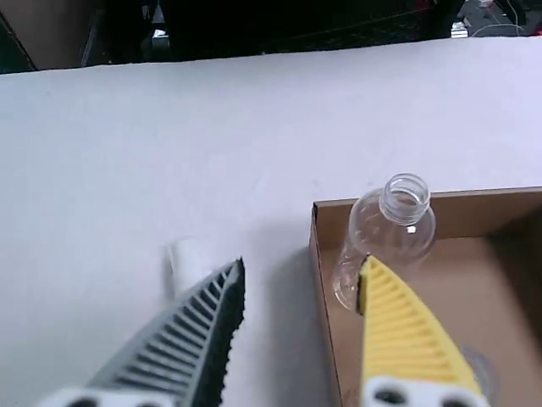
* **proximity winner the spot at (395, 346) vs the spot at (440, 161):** spot at (395, 346)
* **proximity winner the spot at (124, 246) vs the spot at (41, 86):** spot at (124, 246)
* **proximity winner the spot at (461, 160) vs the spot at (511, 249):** spot at (511, 249)
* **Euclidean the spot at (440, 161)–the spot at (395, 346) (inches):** 10.9
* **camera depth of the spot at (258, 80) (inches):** 15.2
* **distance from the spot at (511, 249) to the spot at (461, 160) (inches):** 3.4
